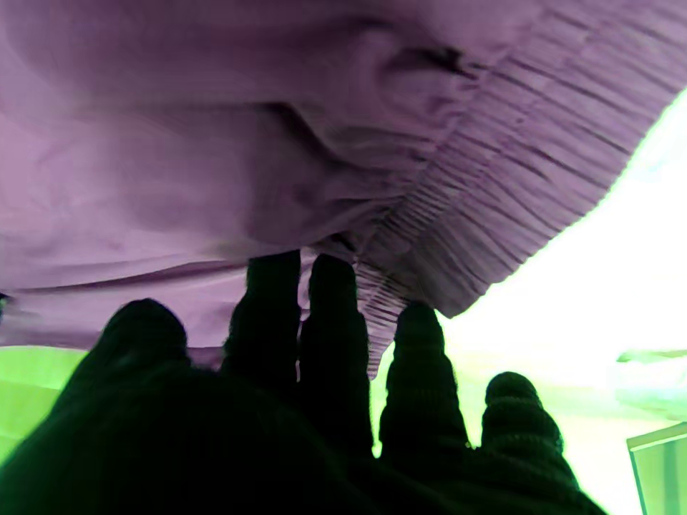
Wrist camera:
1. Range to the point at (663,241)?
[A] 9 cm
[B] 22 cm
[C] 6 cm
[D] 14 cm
D
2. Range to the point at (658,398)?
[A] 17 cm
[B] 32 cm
B
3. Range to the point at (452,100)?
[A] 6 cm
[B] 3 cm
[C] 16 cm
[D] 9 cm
D
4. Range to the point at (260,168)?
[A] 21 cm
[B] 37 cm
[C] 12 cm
C
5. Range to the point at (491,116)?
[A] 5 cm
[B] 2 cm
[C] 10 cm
C
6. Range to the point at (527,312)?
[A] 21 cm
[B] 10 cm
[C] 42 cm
A
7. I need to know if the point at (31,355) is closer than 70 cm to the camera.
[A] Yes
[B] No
A
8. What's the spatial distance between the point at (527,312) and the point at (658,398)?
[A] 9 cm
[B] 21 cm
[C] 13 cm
B
